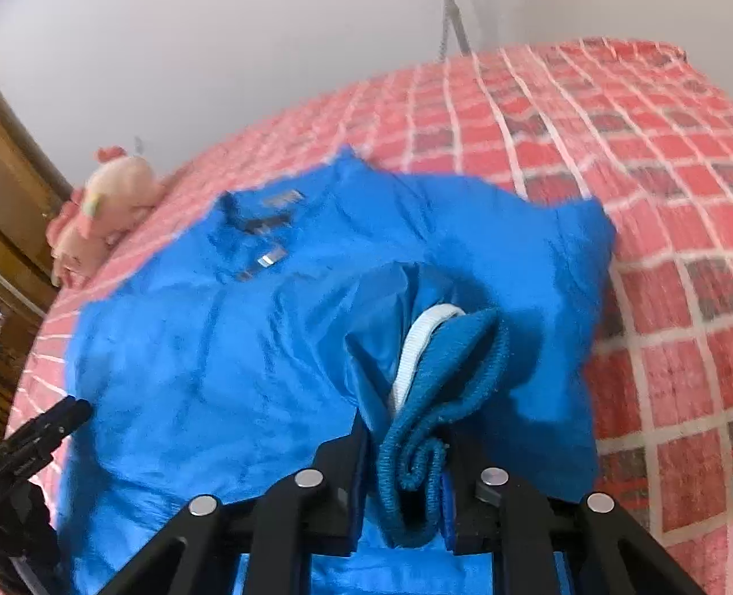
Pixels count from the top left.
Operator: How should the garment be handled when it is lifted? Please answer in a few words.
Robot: Grip the fabric firmly, lift slowly.
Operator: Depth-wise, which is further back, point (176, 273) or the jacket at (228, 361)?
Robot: point (176, 273)
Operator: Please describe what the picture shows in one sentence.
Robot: A black gripper pinches part of a blue garment lying on a red patterned cover with pale lines, with a pink object in the background.
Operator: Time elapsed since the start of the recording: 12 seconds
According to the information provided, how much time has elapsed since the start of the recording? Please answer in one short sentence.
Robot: The elapsed time is 12 seconds.
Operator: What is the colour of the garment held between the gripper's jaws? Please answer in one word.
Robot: Blue
